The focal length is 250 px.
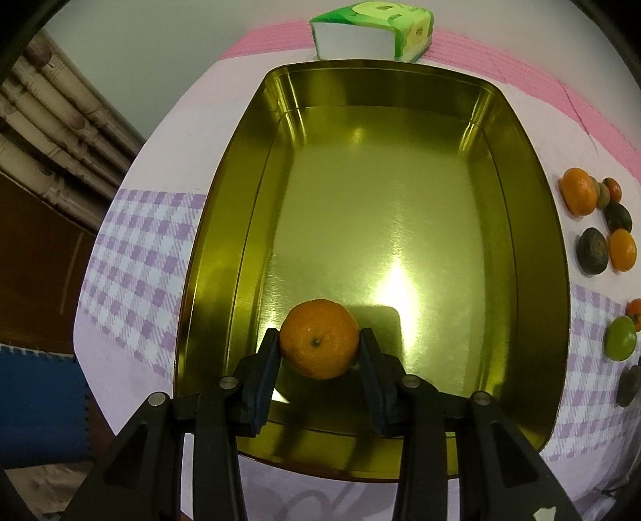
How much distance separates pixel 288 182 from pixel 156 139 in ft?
0.66

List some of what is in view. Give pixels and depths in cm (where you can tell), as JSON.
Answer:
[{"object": "open gold tin", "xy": [401, 180], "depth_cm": 14.8}, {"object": "green tissue pack", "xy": [372, 33]}]

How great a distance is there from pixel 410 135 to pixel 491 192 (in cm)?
7.3

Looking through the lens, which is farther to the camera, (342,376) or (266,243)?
(266,243)

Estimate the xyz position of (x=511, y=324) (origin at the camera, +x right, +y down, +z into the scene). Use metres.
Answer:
(0.117, 0.032, 0.114)

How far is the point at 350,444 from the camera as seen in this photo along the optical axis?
0.346 feet

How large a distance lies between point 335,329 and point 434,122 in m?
0.18

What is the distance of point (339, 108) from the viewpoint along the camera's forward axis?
0.17m

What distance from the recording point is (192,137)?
19.8cm

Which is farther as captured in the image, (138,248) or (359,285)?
(138,248)

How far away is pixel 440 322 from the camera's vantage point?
123mm

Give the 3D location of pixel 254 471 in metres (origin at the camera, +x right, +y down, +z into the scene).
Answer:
(-0.041, 0.124, 0.114)

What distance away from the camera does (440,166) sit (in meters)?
0.15

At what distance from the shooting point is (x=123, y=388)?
13.9cm

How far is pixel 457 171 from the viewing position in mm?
145

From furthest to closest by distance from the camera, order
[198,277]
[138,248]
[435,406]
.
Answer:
[138,248]
[198,277]
[435,406]

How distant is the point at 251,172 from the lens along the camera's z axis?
0.14 metres

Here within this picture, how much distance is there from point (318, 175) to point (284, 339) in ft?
0.36
